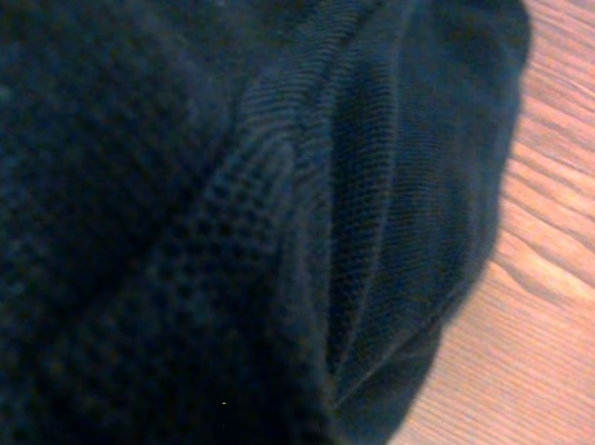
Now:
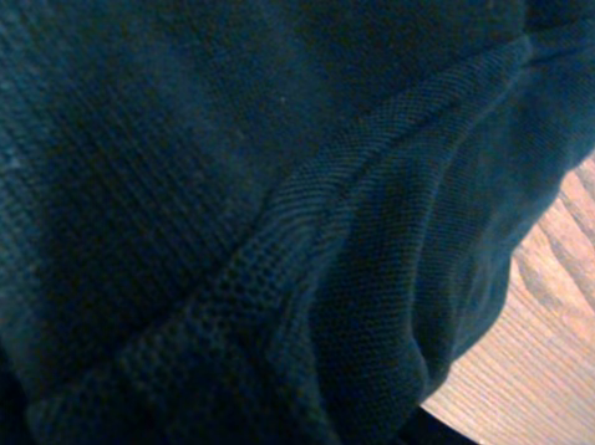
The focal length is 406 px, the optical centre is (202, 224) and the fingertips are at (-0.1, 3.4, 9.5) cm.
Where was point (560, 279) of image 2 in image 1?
[558, 276]
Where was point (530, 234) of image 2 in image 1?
[504, 242]
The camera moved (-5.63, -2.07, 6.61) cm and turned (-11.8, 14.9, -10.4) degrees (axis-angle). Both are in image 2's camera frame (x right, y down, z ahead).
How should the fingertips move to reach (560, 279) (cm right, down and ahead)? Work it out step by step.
Match in image 1: (558, 276)
Lens distortion: small
Without the rotation = (558, 276) rotated by (11.8, -14.9, 10.4) degrees = (394, 234)
Parallax in x = 394 - 560 = -166 px
Pixels from centre = 394 - 202 = 192 px
Depth = (focal length · move right - pixels from centre · move ahead) / parallax = (406 · (-5.63) - 192 · 6.61) / (-166) = (-2285.78 - 1269.12) / (-166) = -3554.9 / (-166) = 21.4 cm
Right of the camera ≈ 19.2 cm
Down from the camera ≈ 2.9 cm
Offset = (right, down, depth) - fingertips = (19.2, 2.9, 21.4) - (-0.1, 3.4, 9.5) = (19.3, -0.5, 11.9) cm
Between the fingers? no
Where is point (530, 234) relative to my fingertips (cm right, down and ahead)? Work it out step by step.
Match in image 1: (504, 242)
Lens distortion: small
Without the rotation = (504, 242) rotated by (11.8, -14.9, 10.4) degrees = (364, 200)
Parallax in x = 364 - 530 = -166 px
Pixels from centre = 364 - 202 = 162 px
Depth = (focal length · move right - pixels from centre · move ahead) / parallax = (406 · (-5.63) - 162 · 6.61) / (-166) = (-2285.78 - 1070.82) / (-166) = -3356.6 / (-166) = 20.2 cm
Right of the camera ≈ 16.6 cm
Down from the camera ≈ 0.5 cm
Offset = (right, down, depth) - fingertips = (16.6, 0.5, 20.2) - (-0.1, 3.4, 9.5) = (16.7, -2.9, 10.7) cm
Between the fingers? no
